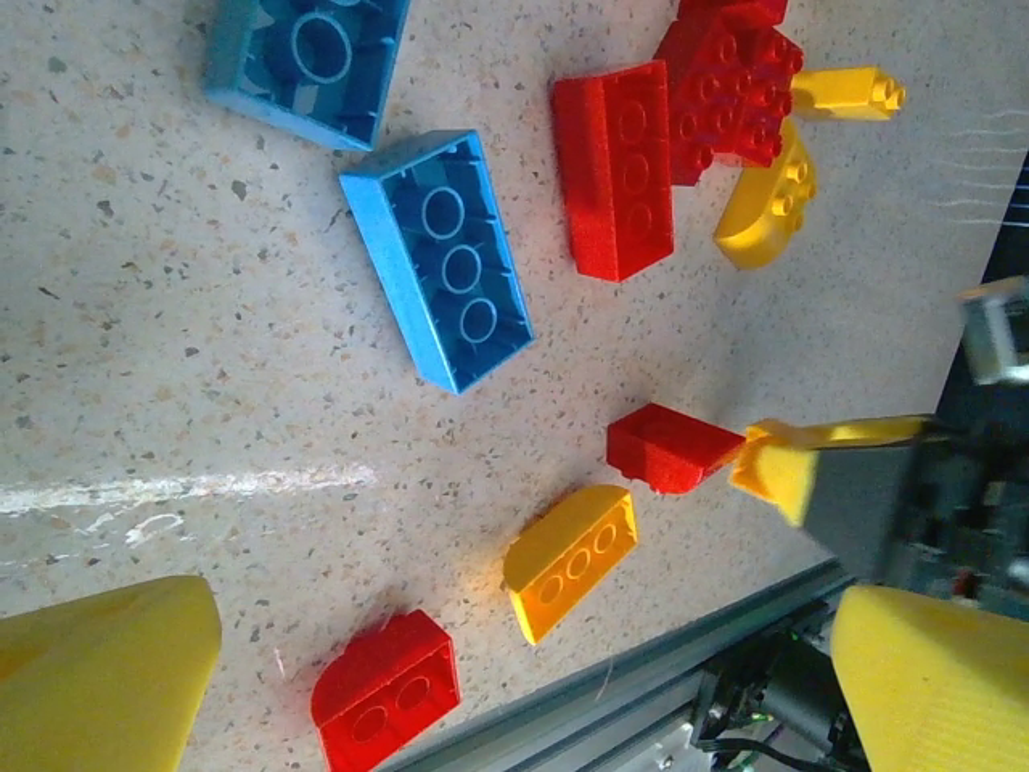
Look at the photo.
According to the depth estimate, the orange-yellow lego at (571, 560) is 242 mm from the camera.
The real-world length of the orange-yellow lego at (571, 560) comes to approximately 65 mm.
